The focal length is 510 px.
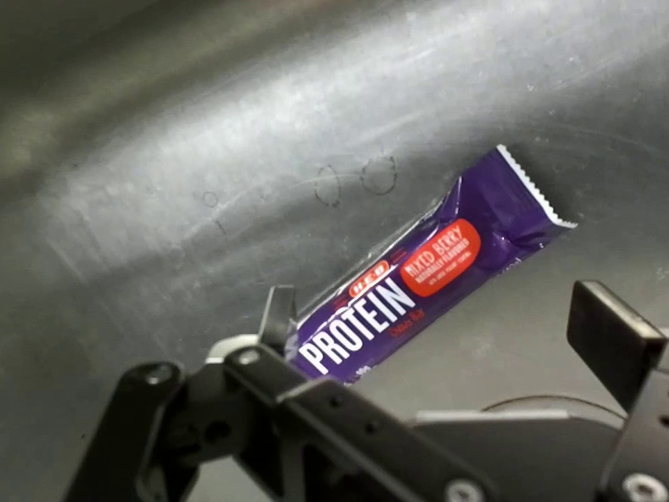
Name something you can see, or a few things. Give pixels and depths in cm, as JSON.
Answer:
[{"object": "sink", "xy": [201, 244], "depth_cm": 24.2}]

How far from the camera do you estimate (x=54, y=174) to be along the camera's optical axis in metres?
0.23

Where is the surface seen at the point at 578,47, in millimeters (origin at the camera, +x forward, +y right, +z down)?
(189, 91, -76)

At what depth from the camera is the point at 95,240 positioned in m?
0.24

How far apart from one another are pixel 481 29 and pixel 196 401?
0.17 metres

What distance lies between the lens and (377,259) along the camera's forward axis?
0.757 feet

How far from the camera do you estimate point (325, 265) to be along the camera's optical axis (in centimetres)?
23.7

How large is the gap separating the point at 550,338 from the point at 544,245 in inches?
1.97

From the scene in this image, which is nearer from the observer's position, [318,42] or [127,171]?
[318,42]

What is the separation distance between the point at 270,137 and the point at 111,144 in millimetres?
72

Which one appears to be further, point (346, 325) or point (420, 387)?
point (420, 387)

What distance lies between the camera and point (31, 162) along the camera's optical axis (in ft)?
0.73

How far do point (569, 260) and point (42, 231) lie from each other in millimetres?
235

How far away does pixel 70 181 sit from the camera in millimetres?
233

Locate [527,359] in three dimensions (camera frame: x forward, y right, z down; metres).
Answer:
(0.239, 0.091, 0.051)

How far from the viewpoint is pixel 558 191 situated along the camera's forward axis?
8.23 inches

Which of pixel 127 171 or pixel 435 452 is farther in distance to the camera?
pixel 127 171

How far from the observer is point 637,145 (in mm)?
198
